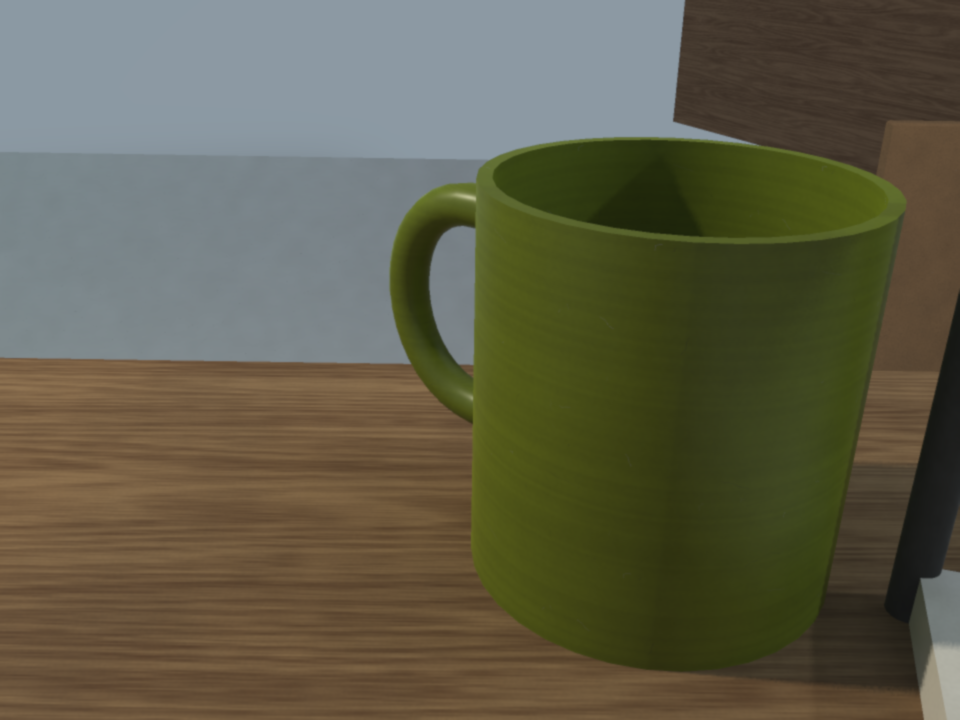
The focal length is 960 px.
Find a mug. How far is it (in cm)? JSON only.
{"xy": [658, 384], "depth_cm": 15.7}
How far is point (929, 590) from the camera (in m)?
0.186
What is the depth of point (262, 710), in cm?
17.0
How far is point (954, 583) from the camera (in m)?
0.188
